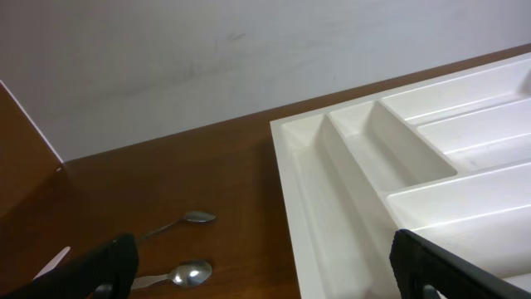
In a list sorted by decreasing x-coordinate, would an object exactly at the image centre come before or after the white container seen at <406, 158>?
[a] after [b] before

[a]

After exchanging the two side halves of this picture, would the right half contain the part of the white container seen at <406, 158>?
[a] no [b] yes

[a]

